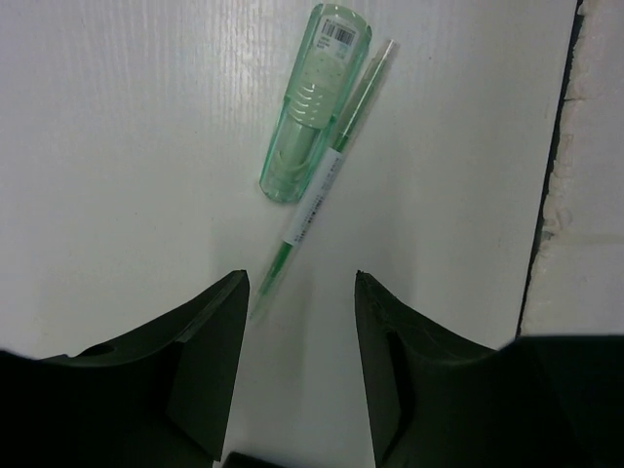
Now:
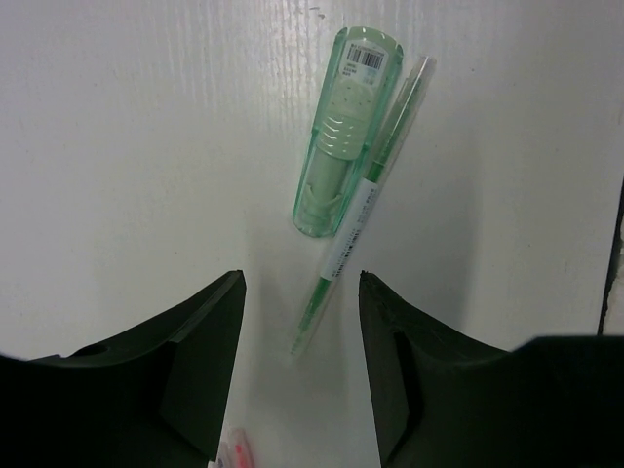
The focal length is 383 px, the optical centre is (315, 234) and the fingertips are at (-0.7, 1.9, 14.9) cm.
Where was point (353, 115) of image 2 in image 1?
[324, 86]
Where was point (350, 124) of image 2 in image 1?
[320, 94]
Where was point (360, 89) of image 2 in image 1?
[332, 62]
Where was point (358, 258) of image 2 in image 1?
[319, 225]
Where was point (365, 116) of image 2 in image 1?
[334, 88]
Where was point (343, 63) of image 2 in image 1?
[318, 36]
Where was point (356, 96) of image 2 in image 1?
[328, 68]
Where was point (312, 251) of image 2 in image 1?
[276, 215]
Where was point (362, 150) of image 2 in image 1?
[330, 120]
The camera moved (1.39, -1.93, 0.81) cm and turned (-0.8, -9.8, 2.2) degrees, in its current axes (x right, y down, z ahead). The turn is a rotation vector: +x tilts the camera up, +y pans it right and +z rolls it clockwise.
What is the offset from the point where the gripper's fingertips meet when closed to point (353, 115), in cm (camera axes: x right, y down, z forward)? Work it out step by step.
Match in image 1: (324, 86)
Lens distortion: small
With the camera's turn undone = (324, 86) rotated by (0.8, 9.8, -2.2) degrees = (385, 76)
Parallax in y = 76 − 115 = -39 px
Pixels from centre = 76 − 234 = -158 px
Depth = (focal length × move down − pixels from centre × move ahead) / parallax = (383 × (-1.93) − (-158) × 0.81) / (-39) = (-739.19 − (-127.98)) / (-39) = -611.21 / (-39) = 15.7 cm
Right of the camera = (x − centre x) × depth / focal length = (353 − 315) × 15.7 / 383 = 1.6 cm
Down from the camera = (y − centre y) × depth / focal length = (115 − 234) × 15.7 / 383 = -4.9 cm
Offset = (right, down, depth) − fingertips = (1.6, -4.9, 15.7) − (-0.7, 1.9, 14.9) = (2.3, -6.8, 0.8) cm
Is that point where the fingertips would close? no
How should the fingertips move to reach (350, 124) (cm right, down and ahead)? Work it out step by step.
Match in image 1: (320, 94)
Lens distortion: small
With the camera's turn undone = (320, 94) rotated by (0.8, 9.8, -2.2) degrees = (381, 84)
Parallax in y = 84 − 124 = -40 px
Pixels from centre = 84 − 234 = -150 px
Depth = (focal length × move down − pixels from centre × move ahead) / parallax = (383 × (-1.93) − (-150) × 0.81) / (-40) = (-739.19 − (-121.5)) / (-40) = -617.69 / (-40) = 15.4 cm
Right of the camera = (x − centre x) × depth / focal length = (350 − 315) × 15.4 / 383 = 1.4 cm
Down from the camera = (y − centre y) × depth / focal length = (124 − 234) × 15.4 / 383 = -4.4 cm
Offset = (right, down, depth) − fingertips = (1.4, -4.4, 15.4) − (-0.7, 1.9, 14.9) = (2.1, -6.3, 0.5) cm
Is that point where the fingertips would close? no
